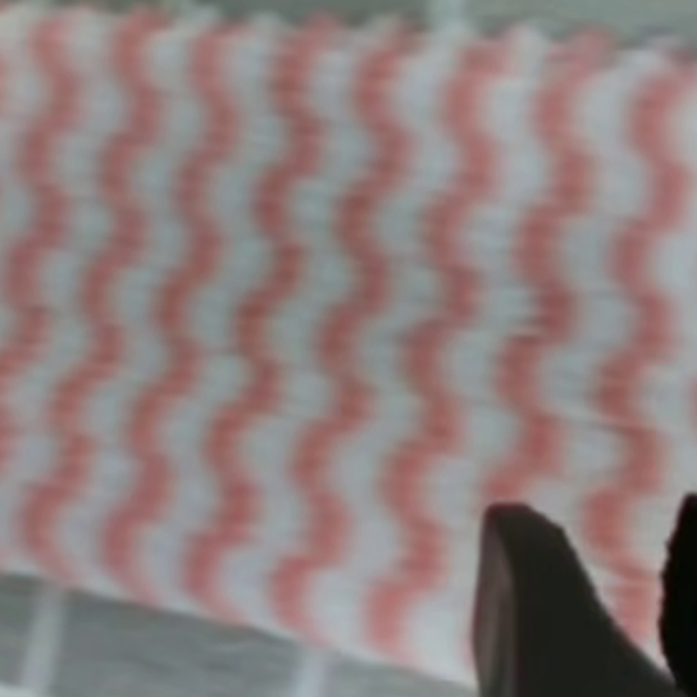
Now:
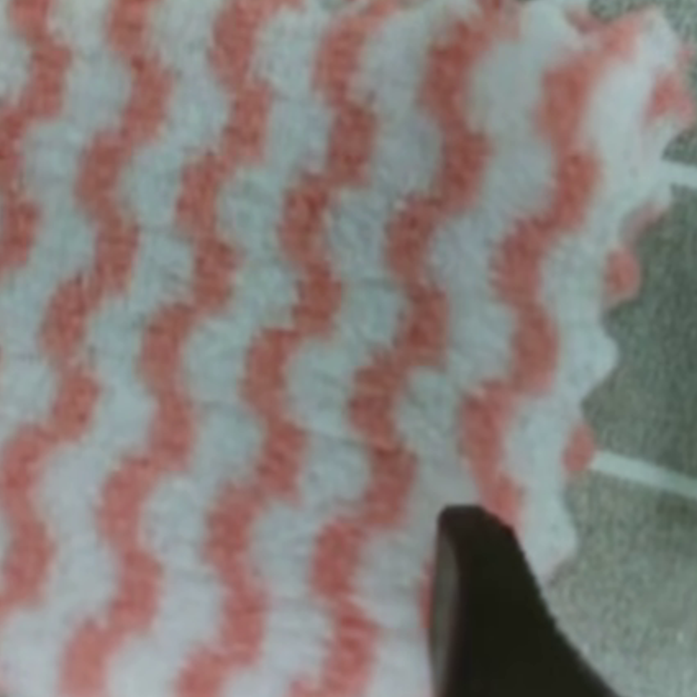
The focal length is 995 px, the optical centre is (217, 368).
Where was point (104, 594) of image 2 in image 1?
[394, 553]
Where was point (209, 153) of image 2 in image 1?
[444, 191]
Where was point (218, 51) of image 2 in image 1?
[446, 112]
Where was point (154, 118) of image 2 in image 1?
[397, 167]
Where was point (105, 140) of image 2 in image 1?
[357, 187]
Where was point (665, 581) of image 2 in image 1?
out of view
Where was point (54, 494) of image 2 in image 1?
[342, 472]
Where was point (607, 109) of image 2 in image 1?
out of view
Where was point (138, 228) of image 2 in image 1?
[390, 255]
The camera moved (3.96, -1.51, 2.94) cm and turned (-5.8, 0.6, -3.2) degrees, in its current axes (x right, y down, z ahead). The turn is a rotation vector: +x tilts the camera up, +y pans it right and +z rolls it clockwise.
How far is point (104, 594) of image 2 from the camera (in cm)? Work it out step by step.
Match in image 1: (394, 553)
Lens distortion: small
Corrected for the turn = (394, 553) rotated by (5.8, -0.6, 3.2) degrees = (373, 459)
Shift in x = 373 − 104 = 269 px
Pixels from centre = 373 − 217 = 156 px
Depth = (focal length × move right − pixels from centre × move ahead) / shift = (995 × 3.96 − 156 × 2.94) / 269 = (3940.2 − 458.64) / 269 = 3481.56 / 269 = 12.9 cm
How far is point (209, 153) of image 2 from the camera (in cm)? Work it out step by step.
Match in image 1: (444, 191)
Lens distortion: small
Corrected for the turn = (444, 191) rotated by (5.8, -0.6, 3.2) degrees = (451, 99)
Shift in x = 451 − 209 = 242 px
Pixels from centre = 451 − 217 = 234 px
Depth = (focal length × move right − pixels from centre × move ahead) / shift = (995 × 3.96 − 234 × 2.94) / 242 = (3940.2 − 687.96) / 242 = 3252.24 / 242 = 13.4 cm
